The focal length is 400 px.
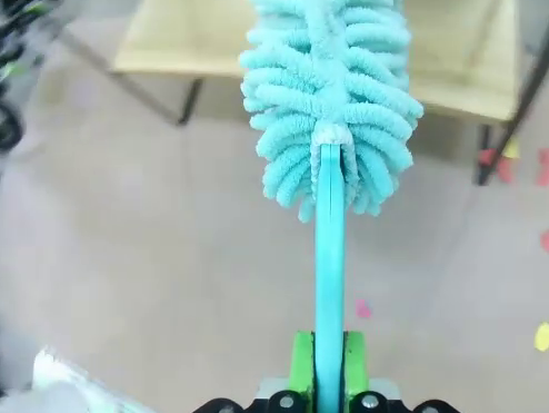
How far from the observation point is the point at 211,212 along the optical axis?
20.05 inches

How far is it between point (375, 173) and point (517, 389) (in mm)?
383

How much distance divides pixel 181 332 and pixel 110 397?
317 mm

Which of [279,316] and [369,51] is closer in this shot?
[369,51]

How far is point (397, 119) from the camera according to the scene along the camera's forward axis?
0.421 feet

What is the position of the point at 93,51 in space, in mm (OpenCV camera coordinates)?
(-335, -288, 655)

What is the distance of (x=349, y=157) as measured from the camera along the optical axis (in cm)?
12.8

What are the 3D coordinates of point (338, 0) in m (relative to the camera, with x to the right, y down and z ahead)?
(0.021, -0.073, 0.128)

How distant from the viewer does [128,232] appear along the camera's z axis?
0.543 m

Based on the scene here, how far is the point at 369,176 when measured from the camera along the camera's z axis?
140 millimetres

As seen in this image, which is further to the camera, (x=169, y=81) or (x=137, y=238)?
(x=169, y=81)

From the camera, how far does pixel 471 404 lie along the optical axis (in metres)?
0.367

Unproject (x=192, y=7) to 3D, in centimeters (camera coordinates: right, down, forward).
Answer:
(-8.9, -21.3, 38.8)

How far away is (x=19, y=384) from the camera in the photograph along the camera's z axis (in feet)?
5.371

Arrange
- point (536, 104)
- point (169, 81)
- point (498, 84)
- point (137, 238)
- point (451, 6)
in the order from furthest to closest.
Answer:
point (169, 81)
point (137, 238)
point (536, 104)
point (451, 6)
point (498, 84)

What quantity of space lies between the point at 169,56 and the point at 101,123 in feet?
0.932

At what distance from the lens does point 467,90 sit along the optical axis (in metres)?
0.286

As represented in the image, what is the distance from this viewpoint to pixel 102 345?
1.703 feet

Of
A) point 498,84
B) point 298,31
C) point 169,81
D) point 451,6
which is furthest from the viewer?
point 169,81

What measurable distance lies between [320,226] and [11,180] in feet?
2.437

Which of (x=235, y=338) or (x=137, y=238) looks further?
(x=137, y=238)

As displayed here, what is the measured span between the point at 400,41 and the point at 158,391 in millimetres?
503

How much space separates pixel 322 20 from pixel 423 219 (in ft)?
1.142
